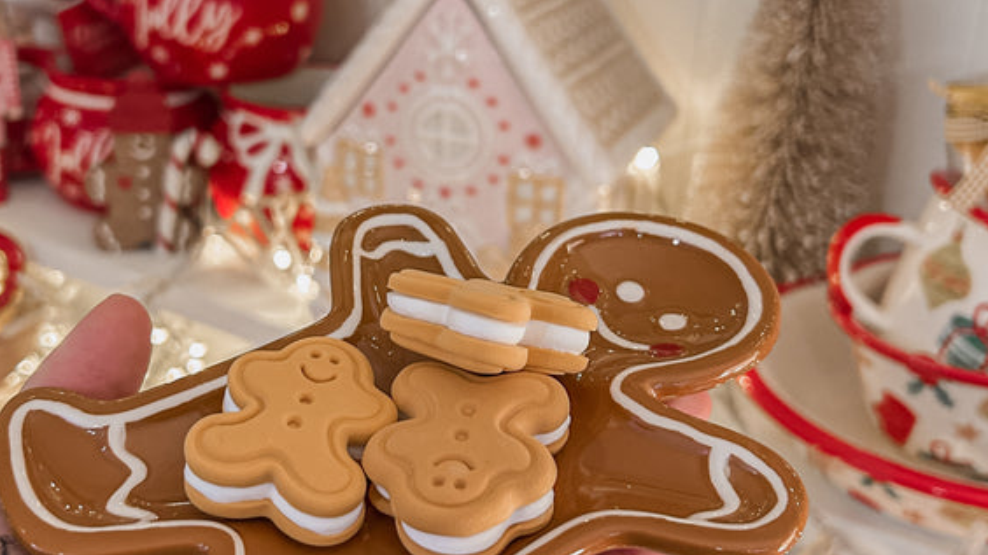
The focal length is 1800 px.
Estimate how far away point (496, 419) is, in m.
0.614
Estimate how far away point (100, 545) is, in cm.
58.6
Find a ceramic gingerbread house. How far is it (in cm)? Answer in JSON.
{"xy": [489, 95], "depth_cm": 85.7}
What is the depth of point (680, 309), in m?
0.668
